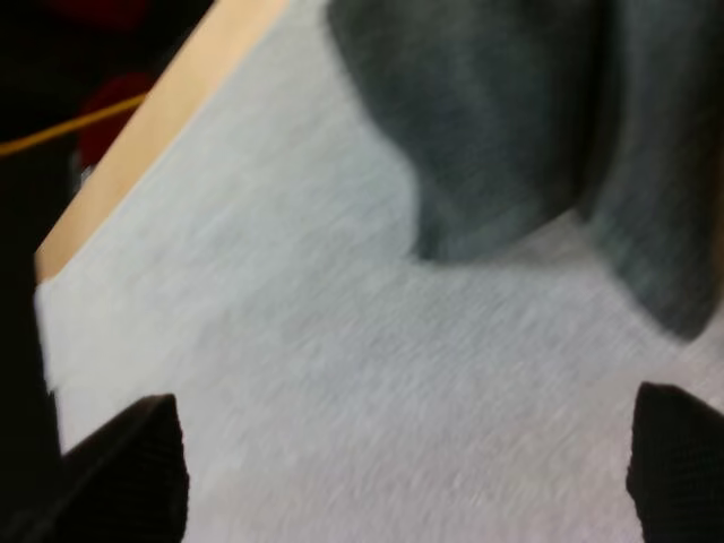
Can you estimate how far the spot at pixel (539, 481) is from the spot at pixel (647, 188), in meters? 0.113
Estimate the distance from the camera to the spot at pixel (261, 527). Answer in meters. 0.403
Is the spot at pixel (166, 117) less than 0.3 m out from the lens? No
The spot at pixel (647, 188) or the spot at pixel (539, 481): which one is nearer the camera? spot at pixel (647, 188)
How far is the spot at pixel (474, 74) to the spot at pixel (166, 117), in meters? 0.303
